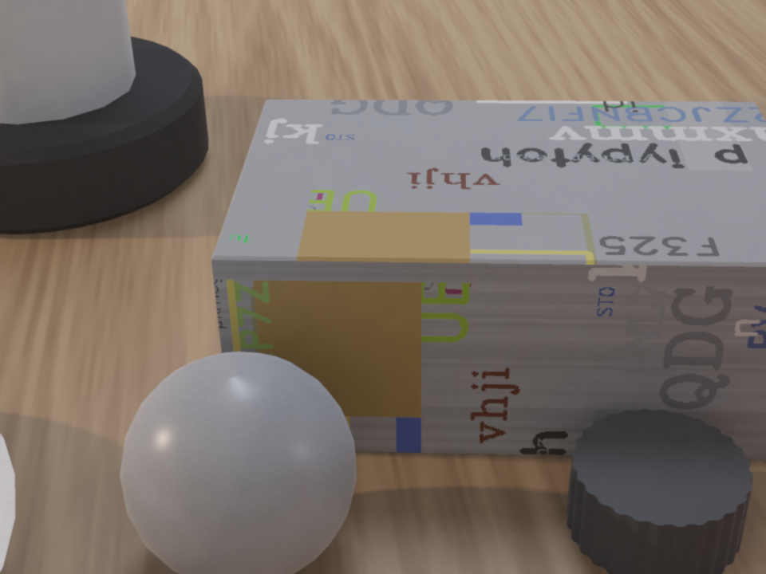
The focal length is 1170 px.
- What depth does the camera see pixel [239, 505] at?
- About 10.1 in
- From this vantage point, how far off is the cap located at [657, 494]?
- About 11.2 in
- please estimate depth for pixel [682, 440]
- About 11.9 in
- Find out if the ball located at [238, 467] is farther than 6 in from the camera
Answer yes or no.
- Yes
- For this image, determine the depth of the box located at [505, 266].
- About 11.6 in
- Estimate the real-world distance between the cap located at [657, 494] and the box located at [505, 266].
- About 2.7 in
